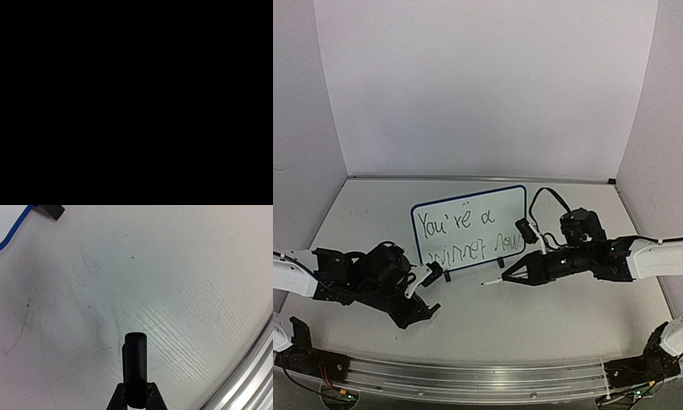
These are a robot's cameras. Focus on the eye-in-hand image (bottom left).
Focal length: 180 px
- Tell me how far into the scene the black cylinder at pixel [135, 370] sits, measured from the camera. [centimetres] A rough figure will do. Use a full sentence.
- Looking through the camera, the black cylinder at pixel [135, 370] is about 9 cm away.
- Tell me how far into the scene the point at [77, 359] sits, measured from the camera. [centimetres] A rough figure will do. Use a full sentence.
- Looking through the camera, the point at [77, 359] is about 15 cm away.
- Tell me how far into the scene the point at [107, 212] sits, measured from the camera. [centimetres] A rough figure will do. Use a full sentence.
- Looking through the camera, the point at [107, 212] is about 15 cm away.
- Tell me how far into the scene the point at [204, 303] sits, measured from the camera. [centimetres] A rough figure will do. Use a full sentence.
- Looking through the camera, the point at [204, 303] is about 17 cm away.
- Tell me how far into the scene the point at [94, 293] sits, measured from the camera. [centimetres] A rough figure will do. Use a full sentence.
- Looking through the camera, the point at [94, 293] is about 15 cm away.
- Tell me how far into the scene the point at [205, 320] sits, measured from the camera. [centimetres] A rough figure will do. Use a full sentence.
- Looking through the camera, the point at [205, 320] is about 17 cm away.
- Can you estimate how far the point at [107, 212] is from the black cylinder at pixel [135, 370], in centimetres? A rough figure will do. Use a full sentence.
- The 3D distance between the black cylinder at pixel [135, 370] and the point at [107, 212] comes to 14 cm.
